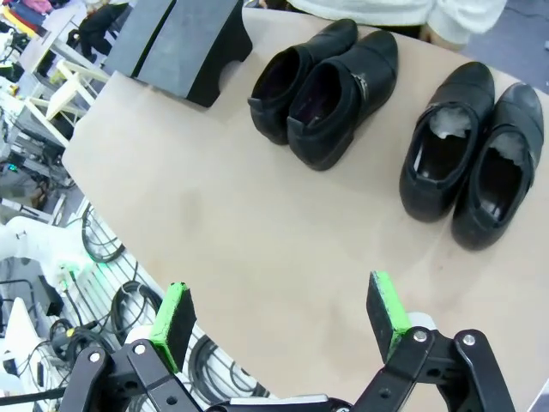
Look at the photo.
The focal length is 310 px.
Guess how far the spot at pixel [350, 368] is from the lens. Approximately 353 millimetres
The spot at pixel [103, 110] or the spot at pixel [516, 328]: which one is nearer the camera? The spot at pixel [516, 328]
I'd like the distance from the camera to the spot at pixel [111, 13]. Approximately 2182 millimetres
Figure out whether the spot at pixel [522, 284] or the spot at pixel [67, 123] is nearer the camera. The spot at pixel [522, 284]
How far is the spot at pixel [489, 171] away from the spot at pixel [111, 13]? Approximately 3159 millimetres
